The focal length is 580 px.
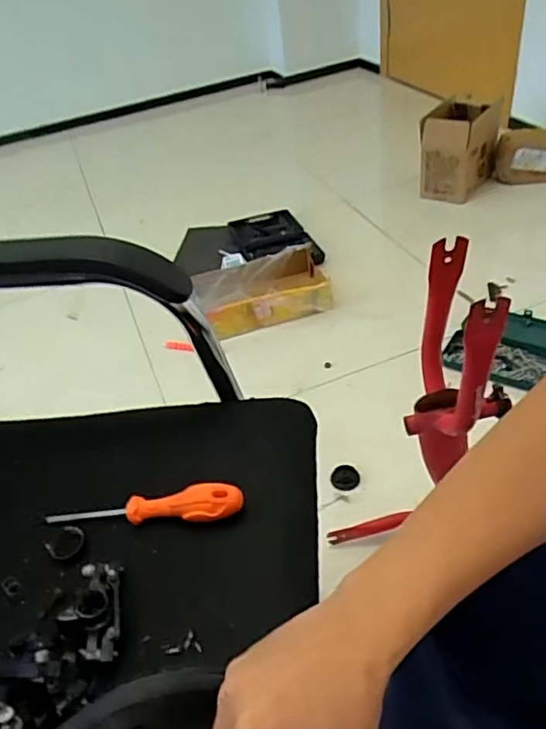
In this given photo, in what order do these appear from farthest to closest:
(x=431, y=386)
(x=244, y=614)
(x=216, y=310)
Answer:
1. (x=216, y=310)
2. (x=431, y=386)
3. (x=244, y=614)

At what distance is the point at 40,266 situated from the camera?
535 mm

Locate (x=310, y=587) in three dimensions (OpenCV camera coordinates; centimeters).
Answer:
(3.0, 17.8, 46.5)

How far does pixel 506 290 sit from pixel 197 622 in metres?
1.252

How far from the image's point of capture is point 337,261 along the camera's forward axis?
167.0 centimetres

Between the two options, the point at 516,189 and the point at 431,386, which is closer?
the point at 431,386

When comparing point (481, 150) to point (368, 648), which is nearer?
point (368, 648)

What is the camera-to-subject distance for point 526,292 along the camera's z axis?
1.439 m

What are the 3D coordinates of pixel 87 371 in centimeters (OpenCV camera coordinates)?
(-54.9, 1.9, 172.0)

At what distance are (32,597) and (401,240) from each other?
1.459 meters

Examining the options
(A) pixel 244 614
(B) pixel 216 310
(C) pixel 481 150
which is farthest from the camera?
(C) pixel 481 150

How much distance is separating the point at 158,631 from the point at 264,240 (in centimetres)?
142.2

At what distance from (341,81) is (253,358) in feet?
6.210

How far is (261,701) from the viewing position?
295 mm

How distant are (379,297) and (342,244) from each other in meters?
0.198

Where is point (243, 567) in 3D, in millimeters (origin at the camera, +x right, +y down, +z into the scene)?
(-25, 168, 481)

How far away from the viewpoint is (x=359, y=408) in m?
1.285

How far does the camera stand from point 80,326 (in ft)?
5.247

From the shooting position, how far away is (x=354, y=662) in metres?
0.310

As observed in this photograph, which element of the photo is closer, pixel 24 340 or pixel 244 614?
pixel 244 614

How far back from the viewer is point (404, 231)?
170.6 cm

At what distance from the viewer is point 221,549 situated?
0.497 meters

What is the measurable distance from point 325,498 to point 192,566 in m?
0.617
